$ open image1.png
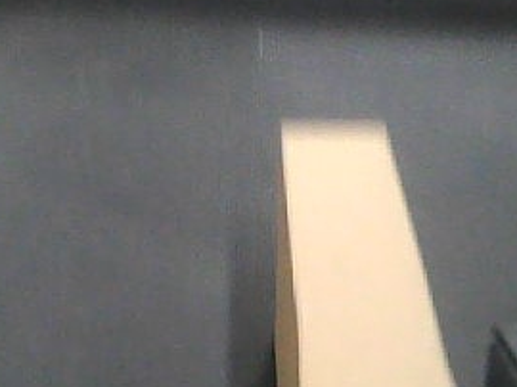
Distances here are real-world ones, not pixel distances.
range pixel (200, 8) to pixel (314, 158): 55cm
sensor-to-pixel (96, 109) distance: 79cm
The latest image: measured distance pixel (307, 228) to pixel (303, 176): 4cm
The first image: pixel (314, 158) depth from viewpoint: 47cm
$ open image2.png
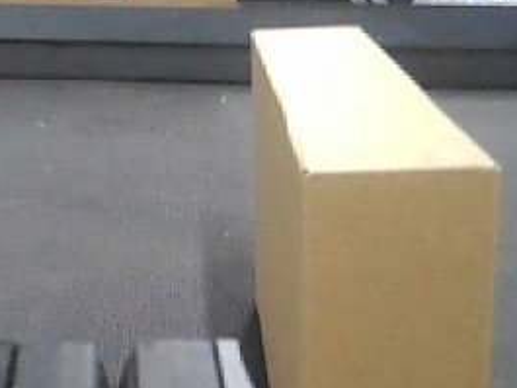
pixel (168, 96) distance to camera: 94cm
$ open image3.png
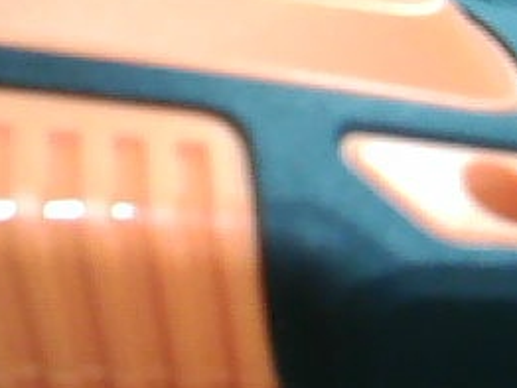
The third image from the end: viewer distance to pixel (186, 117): 79cm
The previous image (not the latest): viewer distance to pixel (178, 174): 73cm
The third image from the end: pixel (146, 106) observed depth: 80cm
